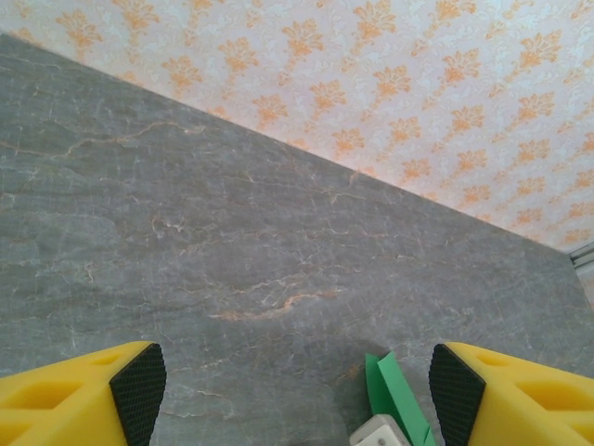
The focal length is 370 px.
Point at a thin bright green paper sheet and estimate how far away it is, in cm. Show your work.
Pixel: (391, 394)
Edges: (373, 414), (412, 394)
Size in pixels = √((412 − 373)² + (414 − 394)²) = 44 px
True size ≈ 5.2 cm
Depth = focal length × true size / size in pixels = 370 × 5.2 / 44 = 43.7 cm
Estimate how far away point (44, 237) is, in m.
0.38
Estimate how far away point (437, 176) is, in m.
0.67
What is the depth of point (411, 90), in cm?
53.6
